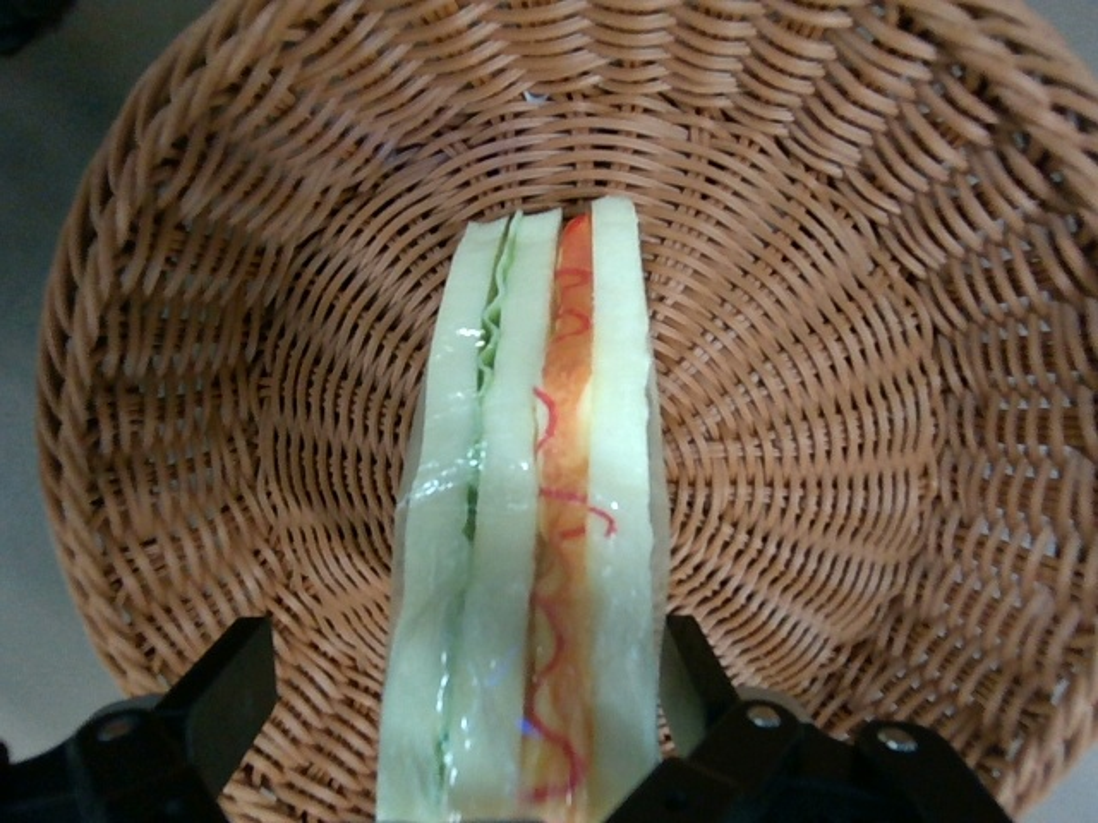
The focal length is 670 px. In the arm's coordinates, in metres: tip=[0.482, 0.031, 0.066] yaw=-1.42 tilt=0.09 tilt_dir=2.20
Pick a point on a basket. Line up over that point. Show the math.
Basket: pixel (860, 180)
Where the gripper would land: (504, 633)
Gap right in the picture ≈ 0.092 m
Gap up in the picture ≈ 0.109 m
Picture right, in the arm's axes = (cos(yaw), sin(yaw)) = (cos(-1.42), sin(-1.42)) = (0.150, -0.989)
Picture up, in the arm's axes = (-sin(yaw), cos(yaw)) = (0.989, 0.150)
Move = gap right × picture right + gap up × picture up = 0.092 × (0.150, -0.989) + 0.109 × (0.989, 0.150) = (0.122, -0.075) m
Target = tip + move = (0.482, 0.031) + (0.122, -0.075) = (0.604, -0.044) m
Distance to move = √(0.122² + (-0.075)²) = 0.143 m
Lined up already (within 0.02 m)? 0.143 ≥ 0.02, so no
